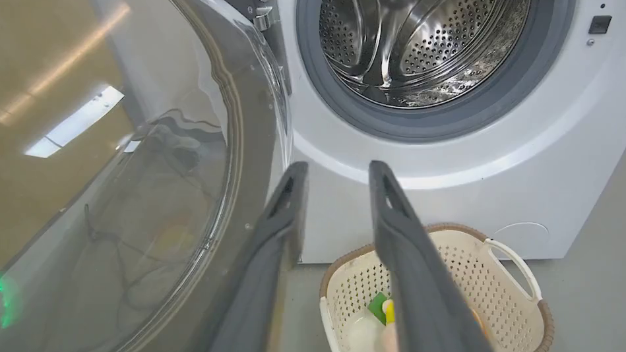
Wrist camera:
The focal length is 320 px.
[INFO] the spot at pixel (397, 70) or the spot at pixel (350, 181) in front: The spot at pixel (350, 181)
[INFO] closer to viewer the spot at pixel (357, 306) vs the spot at pixel (272, 17): The spot at pixel (272, 17)
[INFO] range to the spot at pixel (434, 204): 54 centimetres
[INFO] the spot at pixel (547, 217) depth estimate: 53 centimetres
[INFO] the spot at pixel (481, 310) camera distance: 54 centimetres
